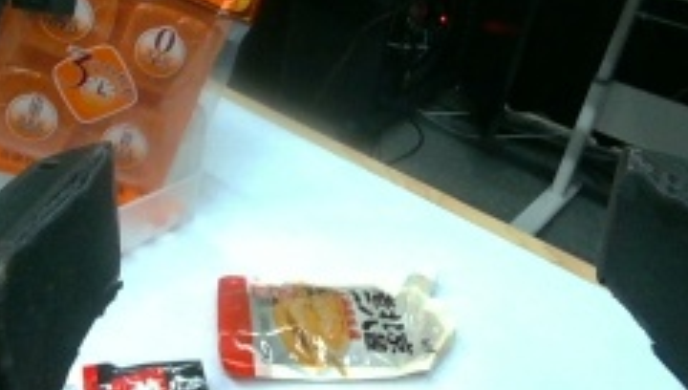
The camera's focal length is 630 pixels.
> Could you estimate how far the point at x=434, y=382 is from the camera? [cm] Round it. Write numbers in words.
Forty-two centimetres
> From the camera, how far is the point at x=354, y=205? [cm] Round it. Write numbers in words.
Fifty-seven centimetres
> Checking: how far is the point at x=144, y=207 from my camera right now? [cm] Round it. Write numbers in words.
Forty-five centimetres
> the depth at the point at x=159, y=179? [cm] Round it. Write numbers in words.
Forty-seven centimetres
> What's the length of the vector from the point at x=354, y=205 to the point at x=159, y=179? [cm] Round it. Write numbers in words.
Eighteen centimetres
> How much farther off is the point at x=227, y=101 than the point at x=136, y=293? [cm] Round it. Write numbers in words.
Twenty-seven centimetres
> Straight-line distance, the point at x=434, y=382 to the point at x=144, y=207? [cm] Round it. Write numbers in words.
Twenty-three centimetres
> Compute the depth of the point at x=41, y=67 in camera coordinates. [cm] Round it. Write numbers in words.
Forty-one centimetres
